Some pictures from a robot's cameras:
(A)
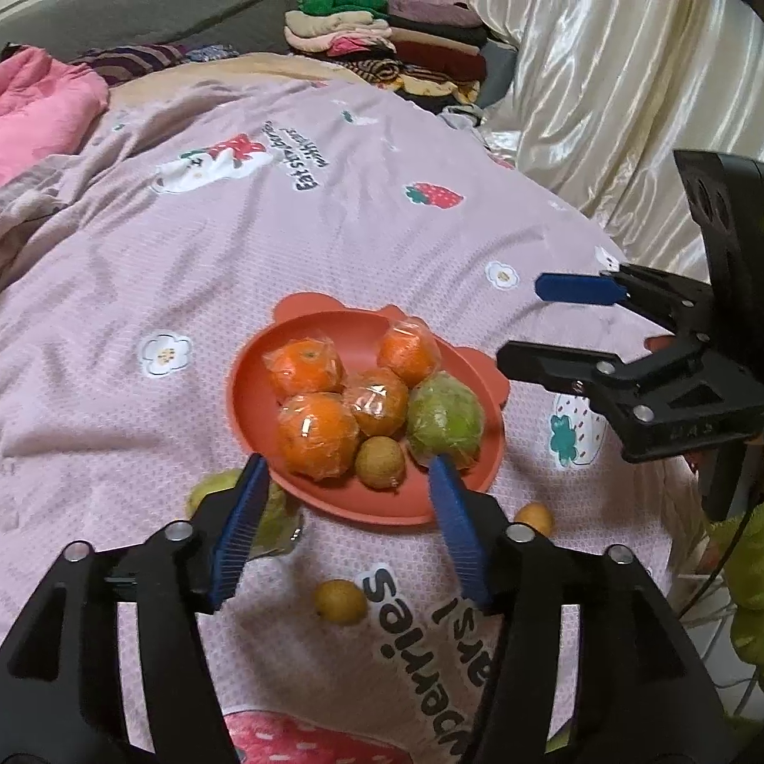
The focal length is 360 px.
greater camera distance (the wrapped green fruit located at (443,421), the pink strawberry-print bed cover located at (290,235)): pink strawberry-print bed cover
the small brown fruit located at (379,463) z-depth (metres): 0.173
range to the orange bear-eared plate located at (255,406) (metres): 0.191
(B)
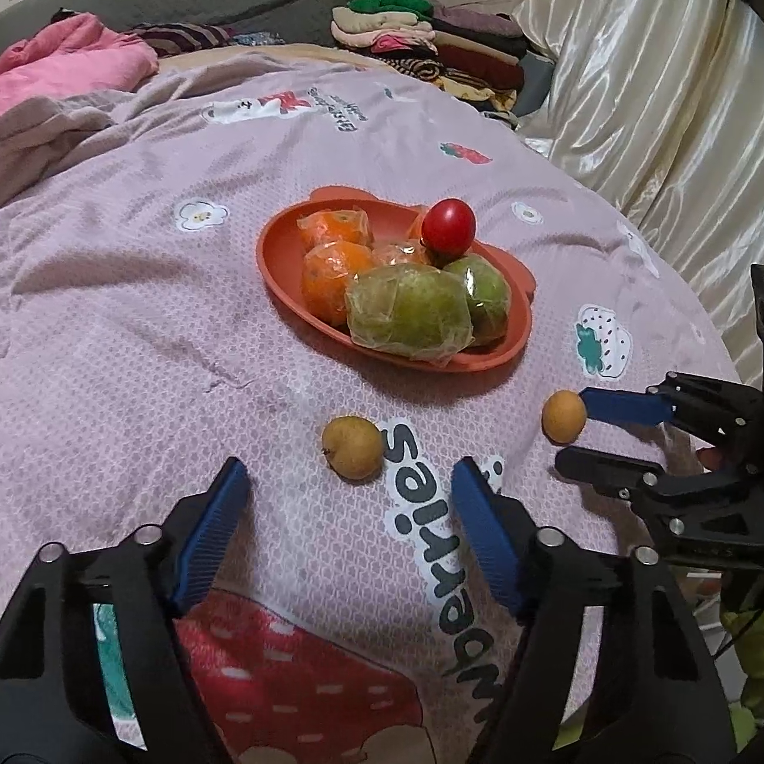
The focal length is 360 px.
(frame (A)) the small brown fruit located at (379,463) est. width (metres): 0.027
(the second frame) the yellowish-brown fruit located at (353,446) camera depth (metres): 0.130
